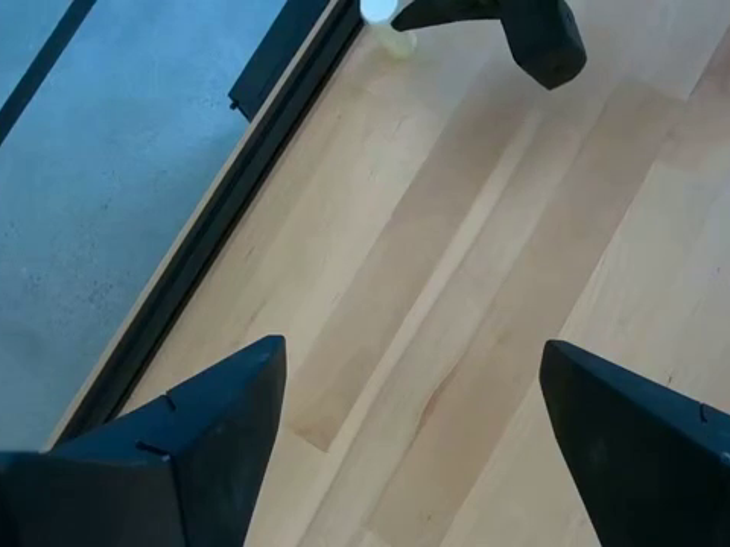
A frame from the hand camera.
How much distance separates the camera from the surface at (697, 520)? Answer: 6.2 cm
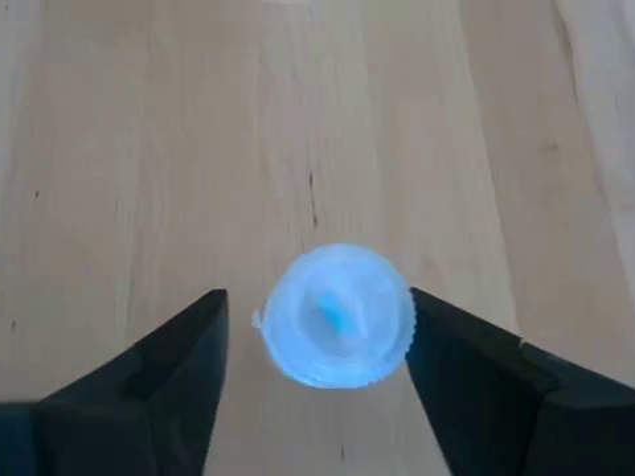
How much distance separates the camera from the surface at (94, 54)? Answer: 17.0 cm
